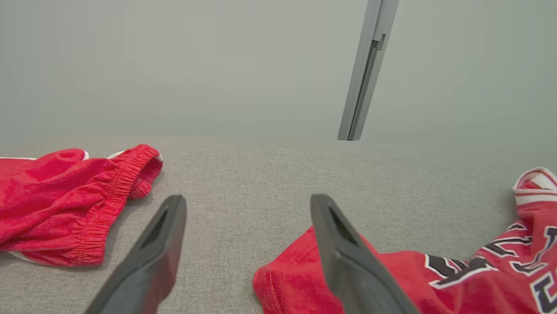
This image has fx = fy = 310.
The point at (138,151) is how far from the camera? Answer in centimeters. about 32.1 cm
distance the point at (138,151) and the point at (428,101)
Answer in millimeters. about 766 mm
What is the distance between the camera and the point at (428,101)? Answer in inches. about 33.5 in
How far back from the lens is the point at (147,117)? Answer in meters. about 0.761 m
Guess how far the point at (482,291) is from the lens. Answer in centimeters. about 20.3 cm
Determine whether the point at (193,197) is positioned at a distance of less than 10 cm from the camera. nope
